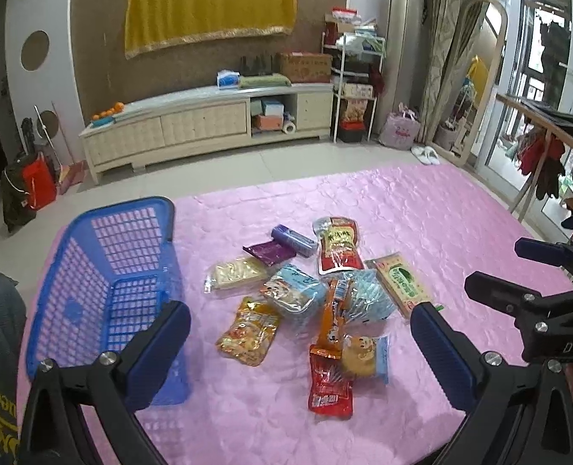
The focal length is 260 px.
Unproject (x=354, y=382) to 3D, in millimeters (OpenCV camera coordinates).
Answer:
(80, 184, 271)

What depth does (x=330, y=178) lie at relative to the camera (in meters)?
0.61

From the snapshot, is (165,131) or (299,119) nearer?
(165,131)

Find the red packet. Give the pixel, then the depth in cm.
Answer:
(330,386), 26.0 cm

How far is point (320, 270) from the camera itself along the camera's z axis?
0.40 meters

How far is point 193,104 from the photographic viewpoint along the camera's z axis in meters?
1.36

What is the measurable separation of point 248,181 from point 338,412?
4.207 feet

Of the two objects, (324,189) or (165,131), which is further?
(165,131)

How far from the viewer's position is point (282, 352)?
305 mm

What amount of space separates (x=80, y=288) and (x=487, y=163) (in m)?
2.33

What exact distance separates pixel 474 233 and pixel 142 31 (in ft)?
6.52

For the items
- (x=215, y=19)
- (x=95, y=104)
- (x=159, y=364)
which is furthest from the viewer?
(x=95, y=104)

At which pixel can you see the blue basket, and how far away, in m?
(95, 280), 0.321 m

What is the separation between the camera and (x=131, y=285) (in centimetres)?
36.8

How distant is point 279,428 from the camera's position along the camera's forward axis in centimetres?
23.0

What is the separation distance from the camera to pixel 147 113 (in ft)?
4.20

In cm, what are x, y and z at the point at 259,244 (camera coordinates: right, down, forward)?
(-4.3, 1.9, 41.7)

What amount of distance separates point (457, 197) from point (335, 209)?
35.6cm

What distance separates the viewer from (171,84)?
1522 millimetres
